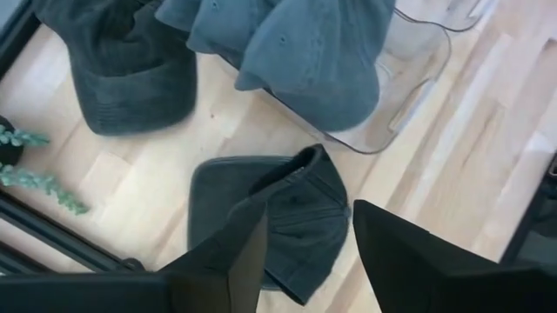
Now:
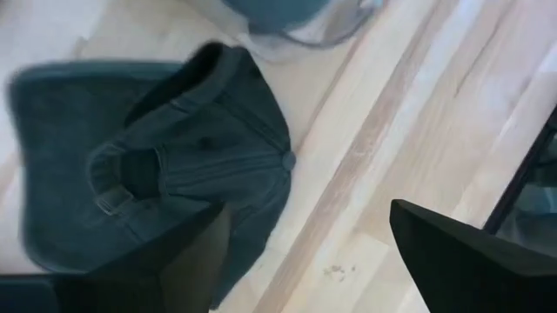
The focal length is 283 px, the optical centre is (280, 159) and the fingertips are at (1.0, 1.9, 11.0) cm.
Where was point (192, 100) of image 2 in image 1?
[296, 176]
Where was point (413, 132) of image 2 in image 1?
[432, 194]
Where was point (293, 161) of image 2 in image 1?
[349, 211]
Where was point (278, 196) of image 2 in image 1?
[340, 236]
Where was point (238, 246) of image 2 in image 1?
[311, 269]
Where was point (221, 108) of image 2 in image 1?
[305, 179]
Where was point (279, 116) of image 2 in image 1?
[340, 182]
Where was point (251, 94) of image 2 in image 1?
[322, 170]
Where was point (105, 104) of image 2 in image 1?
[245, 177]
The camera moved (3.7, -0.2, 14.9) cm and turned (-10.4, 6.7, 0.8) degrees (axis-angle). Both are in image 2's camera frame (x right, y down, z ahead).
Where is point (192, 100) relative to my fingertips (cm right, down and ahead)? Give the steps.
In image 1: (296, 176)
Lens distortion: small
Without the rotation = (296, 176) rotated by (10.4, -6.7, -0.8) degrees = (263, 124)
Shift in x = 263 - 192 = 71 px
Pixels from centre = 263 - 280 = -17 px
Depth = (focal length * move right - pixels from centre * move ahead) / shift = (283 * 3.7 - (-17) * 14.9) / 71 = (1047.1 - (-253.3)) / 71 = 1300.4 / 71 = 18.3 cm
Right of the camera = (x - centre x) * depth / focal length = (192 - 280) * 18.3 / 283 = -5.7 cm
Down from the camera = (y - centre y) * depth / focal length = (100 - 159) * 18.3 / 283 = -3.8 cm
Offset = (right, down, depth) - fingertips = (-5.7, -3.8, 18.3) - (1.0, 1.9, 11.0) = (-6.7, -5.7, 7.3) cm
Would closing now pinch that exact spot? no
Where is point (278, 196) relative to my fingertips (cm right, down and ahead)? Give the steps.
In image 1: (340, 236)
Lens distortion: small
Without the rotation = (340, 236) rotated by (10.4, -6.7, -0.8) degrees = (305, 181)
Shift in x = 305 - 278 = 27 px
Pixels from centre = 305 - 280 = 25 px
Depth = (focal length * move right - pixels from centre * move ahead) / shift = (283 * 3.7 - 25 * 14.9) / 27 = (1047.1 - 372.5) / 27 = 674.6 / 27 = 25.0 cm
Right of the camera = (x - centre x) * depth / focal length = (278 - 280) * 25.0 / 283 = -0.2 cm
Down from the camera = (y - centre y) * depth / focal length = (196 - 159) * 25.0 / 283 = 3.3 cm
Offset = (right, down, depth) - fingertips = (-0.2, 3.3, 25.0) - (1.0, 1.9, 11.0) = (-1.2, 1.4, 14.0) cm
Would closing now pinch that exact spot? no
